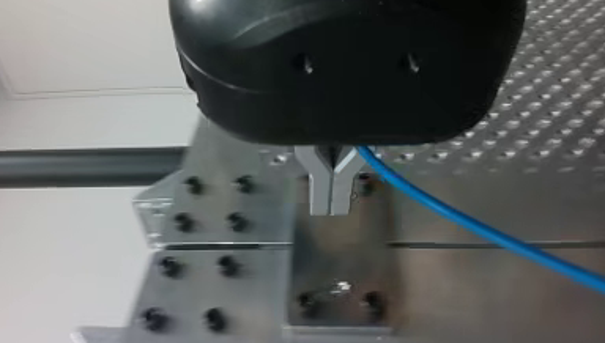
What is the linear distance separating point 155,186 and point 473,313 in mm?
205

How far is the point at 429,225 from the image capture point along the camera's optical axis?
258mm

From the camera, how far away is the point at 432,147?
1.004 feet

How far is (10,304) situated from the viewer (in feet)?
3.53

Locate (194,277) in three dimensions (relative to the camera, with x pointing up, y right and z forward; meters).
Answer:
(-0.054, -0.054, 0.239)

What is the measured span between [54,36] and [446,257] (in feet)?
5.12

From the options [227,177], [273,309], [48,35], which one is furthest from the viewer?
[48,35]

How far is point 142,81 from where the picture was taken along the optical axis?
5.146 ft

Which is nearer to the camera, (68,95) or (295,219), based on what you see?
(295,219)

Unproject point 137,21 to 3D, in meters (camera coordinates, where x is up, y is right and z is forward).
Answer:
(0.446, -0.489, 1.427)

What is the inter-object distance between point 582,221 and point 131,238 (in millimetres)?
1116

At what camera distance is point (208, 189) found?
287mm

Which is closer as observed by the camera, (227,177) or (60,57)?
(227,177)

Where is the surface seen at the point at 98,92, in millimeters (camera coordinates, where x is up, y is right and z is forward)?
(268, -686, 1611)

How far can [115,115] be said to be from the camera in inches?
59.87

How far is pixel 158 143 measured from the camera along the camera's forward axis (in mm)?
1397

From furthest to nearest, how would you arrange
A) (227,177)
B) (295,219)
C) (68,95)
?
1. (68,95)
2. (227,177)
3. (295,219)

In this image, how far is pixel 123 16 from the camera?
4.653ft

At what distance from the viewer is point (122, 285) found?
1.09m

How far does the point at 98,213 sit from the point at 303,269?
1174 millimetres

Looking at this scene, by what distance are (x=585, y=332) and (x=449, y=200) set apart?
9.1 cm

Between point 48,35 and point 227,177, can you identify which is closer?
point 227,177
